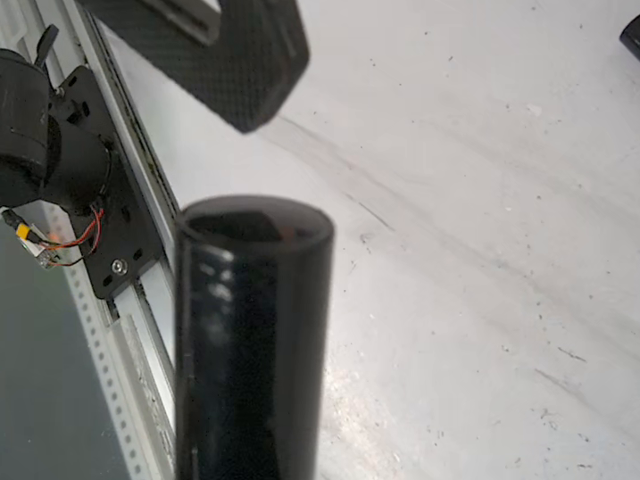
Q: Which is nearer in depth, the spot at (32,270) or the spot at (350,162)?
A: I'd say the spot at (350,162).
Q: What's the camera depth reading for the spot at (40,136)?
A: 0.396 metres, roughly.
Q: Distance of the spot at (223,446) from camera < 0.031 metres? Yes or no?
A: no
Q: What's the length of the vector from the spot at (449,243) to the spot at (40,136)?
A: It comes to 0.280 metres.
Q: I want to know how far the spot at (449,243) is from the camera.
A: Maybe 0.361 metres.
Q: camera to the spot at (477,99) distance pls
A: Roughly 0.368 metres from the viewpoint.
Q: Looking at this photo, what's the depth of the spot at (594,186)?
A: About 0.335 metres from the camera.
